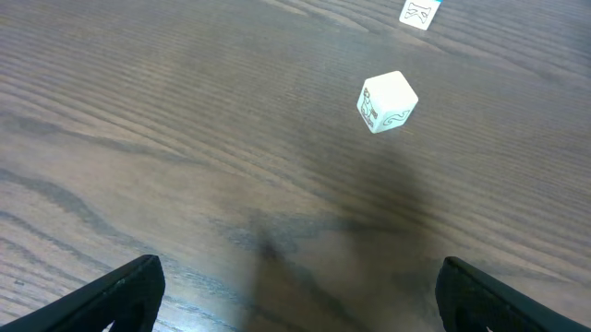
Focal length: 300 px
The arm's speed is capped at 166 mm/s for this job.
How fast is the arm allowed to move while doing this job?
The arm may move at up to 166 mm/s.

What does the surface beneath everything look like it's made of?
Wood, or something wood-grained

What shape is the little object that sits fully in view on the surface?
A cube

How far back from the lens is the spot at [82, 276]? Reply in plain English.
Somewhere near 17.5 cm.

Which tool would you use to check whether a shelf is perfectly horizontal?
A spirit level

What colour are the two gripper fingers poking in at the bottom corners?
Black

